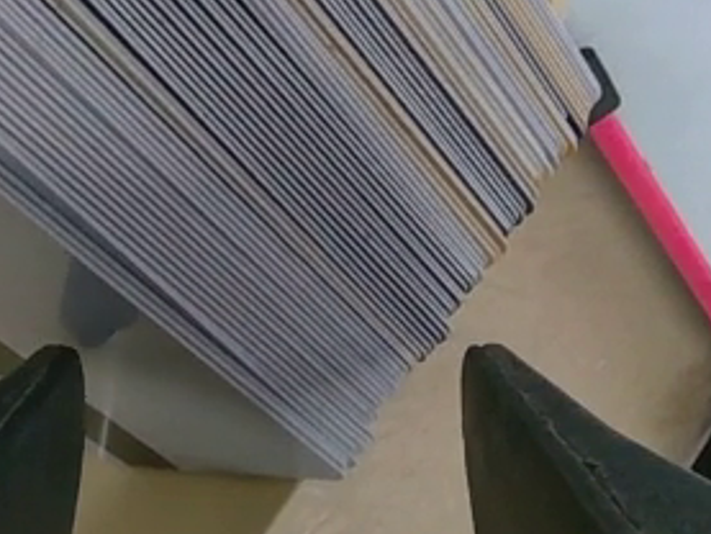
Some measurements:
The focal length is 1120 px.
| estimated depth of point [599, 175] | 26cm |
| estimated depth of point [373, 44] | 14cm |
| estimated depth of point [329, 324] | 15cm |
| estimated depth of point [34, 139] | 12cm |
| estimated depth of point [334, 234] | 14cm |
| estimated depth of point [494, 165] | 16cm |
